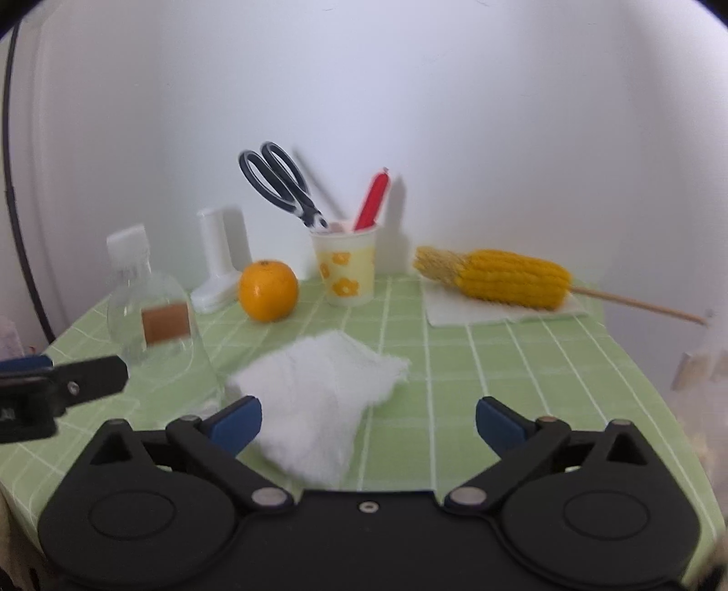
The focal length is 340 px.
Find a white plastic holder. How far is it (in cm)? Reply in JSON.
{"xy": [218, 290], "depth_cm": 37.0}
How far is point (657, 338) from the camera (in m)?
0.39
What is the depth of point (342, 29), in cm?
25.4
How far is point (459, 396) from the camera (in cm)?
21.4
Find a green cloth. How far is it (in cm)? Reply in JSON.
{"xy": [564, 368], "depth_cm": 22.1}
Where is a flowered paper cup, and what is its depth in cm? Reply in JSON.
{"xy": [345, 255], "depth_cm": 31.0}
